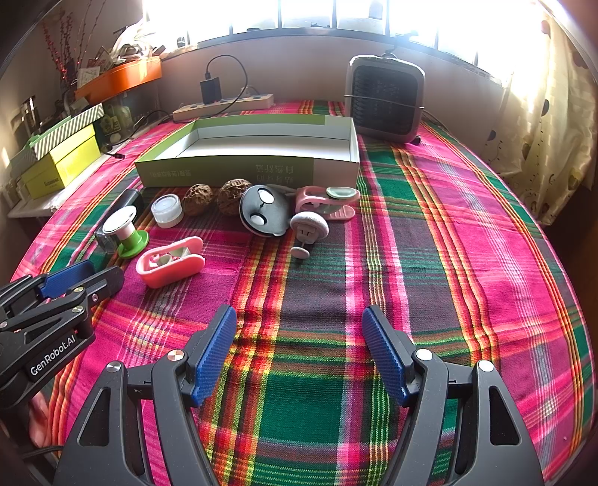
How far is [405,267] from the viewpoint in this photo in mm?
145

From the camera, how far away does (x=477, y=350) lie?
0.320 feet

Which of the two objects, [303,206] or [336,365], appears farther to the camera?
[303,206]

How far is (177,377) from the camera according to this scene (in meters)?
0.061

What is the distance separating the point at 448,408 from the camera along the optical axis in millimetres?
80

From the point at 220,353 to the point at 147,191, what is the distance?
8.87 inches

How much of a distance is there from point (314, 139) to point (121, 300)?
0.290 m

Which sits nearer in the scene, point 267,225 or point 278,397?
point 278,397

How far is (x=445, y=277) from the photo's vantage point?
5.41 inches

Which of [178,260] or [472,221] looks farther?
[472,221]

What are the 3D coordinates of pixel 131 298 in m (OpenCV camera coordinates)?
(-0.116, 0.033, 0.128)

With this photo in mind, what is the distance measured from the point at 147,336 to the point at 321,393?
0.342ft

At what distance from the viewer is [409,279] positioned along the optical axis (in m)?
0.138

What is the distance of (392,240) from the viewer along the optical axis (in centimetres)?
16.2

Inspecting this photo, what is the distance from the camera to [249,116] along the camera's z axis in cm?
28.3

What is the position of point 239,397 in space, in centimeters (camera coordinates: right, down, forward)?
(-2.8, 7.0, 9.2)

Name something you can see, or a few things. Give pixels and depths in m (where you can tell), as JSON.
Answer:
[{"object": "grey fan heater", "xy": [385, 99], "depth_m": 0.255}, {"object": "pink clip", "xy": [329, 204], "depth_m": 0.166}, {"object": "dark round panda-faced gadget", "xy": [264, 215], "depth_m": 0.158}, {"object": "pink open case", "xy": [170, 264], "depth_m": 0.127}, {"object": "small white jar", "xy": [167, 211], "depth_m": 0.165}, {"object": "curtain", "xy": [553, 142]}]
